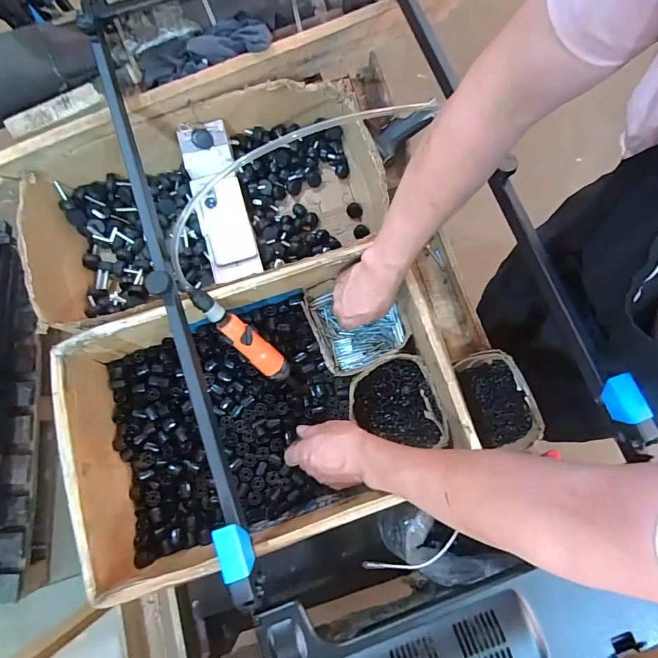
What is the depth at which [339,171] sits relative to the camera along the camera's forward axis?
2.528ft

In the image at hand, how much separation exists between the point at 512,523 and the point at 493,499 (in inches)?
1.02

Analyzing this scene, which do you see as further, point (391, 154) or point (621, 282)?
point (391, 154)

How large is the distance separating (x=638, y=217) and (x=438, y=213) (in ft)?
0.618

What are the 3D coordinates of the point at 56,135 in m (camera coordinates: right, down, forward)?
(-0.441, -0.313, 0.655)

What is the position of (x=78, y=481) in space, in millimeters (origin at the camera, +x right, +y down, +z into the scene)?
(-331, 202, 542)

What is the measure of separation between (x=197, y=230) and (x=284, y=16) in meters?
0.408

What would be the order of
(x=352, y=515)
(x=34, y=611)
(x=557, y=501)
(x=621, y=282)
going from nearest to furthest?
(x=557, y=501), (x=621, y=282), (x=352, y=515), (x=34, y=611)

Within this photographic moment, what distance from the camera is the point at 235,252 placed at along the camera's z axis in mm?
688

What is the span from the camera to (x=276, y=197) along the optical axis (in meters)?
0.773

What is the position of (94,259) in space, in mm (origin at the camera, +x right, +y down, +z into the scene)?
(-437, -130, 756)

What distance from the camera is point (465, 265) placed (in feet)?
5.031

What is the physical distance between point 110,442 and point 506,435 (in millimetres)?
637

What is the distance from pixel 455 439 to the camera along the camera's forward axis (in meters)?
0.593

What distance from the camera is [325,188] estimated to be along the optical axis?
779 millimetres

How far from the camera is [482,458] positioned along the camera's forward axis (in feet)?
1.341

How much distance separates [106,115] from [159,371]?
426 mm

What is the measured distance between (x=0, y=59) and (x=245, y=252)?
0.527 m

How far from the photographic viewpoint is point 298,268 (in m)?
0.575

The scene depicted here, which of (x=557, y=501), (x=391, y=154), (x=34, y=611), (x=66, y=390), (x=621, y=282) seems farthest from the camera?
(x=34, y=611)

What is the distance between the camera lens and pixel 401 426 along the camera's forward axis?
662 millimetres

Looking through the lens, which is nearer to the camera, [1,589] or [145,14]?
[145,14]

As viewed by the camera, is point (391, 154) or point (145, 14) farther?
point (391, 154)
